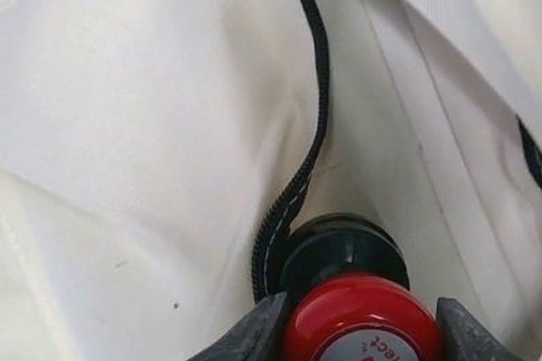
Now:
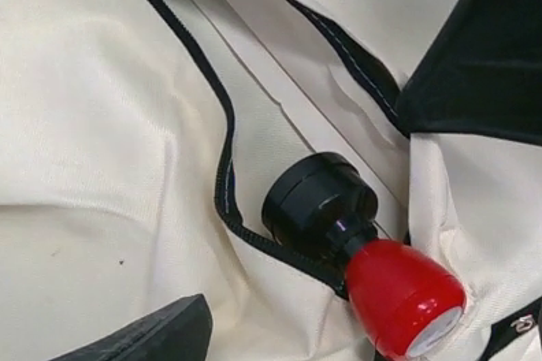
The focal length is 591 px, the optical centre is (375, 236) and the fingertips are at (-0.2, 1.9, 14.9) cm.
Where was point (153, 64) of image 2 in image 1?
[275, 52]
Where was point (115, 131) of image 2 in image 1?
[205, 141]
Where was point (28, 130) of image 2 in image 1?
[125, 114]
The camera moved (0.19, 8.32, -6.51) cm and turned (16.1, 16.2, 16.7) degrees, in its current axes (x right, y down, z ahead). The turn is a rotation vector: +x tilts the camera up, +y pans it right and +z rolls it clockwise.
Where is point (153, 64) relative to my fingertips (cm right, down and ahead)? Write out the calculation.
In image 1: (275, 52)
Lens distortion: small
With the camera's turn undone = (275, 52) rotated by (-16.1, -16.2, -16.7) degrees = (70, 277)
Parallax in y = 277 - 64 = 213 px
Pixels from centre = 277 - 236 = 41 px
Depth = (focal length * move down - pixels from centre * move ahead) / parallax = (591 * 8.32 - 41 * (-6.51)) / 213 = (4917.12 - (-266.91)) / 213 = 5184.03 / 213 = 24.3 cm
Right of the camera = (x - centre x) * depth / focal length = (153 - 375) * 24.3 / 591 = -9.1 cm
Down from the camera = (y - centre y) * depth / focal length = (64 - 236) * 24.3 / 591 = -7.1 cm
From the fingertips = (right, down, depth) - fingertips = (-9.1, -7.1, 24.3) - (-0.2, 1.9, 14.9) = (-8.9, -9.0, 9.4) cm
Between the fingers? no
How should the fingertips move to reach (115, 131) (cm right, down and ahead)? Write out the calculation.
In image 1: (205, 141)
Lens distortion: small
With the camera's turn undone = (205, 141) rotated by (-16.1, -16.2, -16.7) degrees = (3, 393)
Parallax in y = 393 - 131 = 262 px
Pixels from centre = 393 - 236 = 157 px
Depth = (focal length * move down - pixels from centre * move ahead) / parallax = (591 * 8.32 - 157 * (-6.51)) / 262 = (4917.12 - (-1022.07)) / 262 = 5939.19 / 262 = 22.7 cm
Right of the camera = (x - centre x) * depth / focal length = (115 - 375) * 22.7 / 591 = -10.0 cm
Down from the camera = (y - centre y) * depth / focal length = (131 - 236) * 22.7 / 591 = -4.0 cm
From the fingertips = (right, down, depth) - fingertips = (-10.0, -4.0, 22.7) - (-0.2, 1.9, 14.9) = (-9.8, -5.9, 7.8) cm
Between the fingers? no
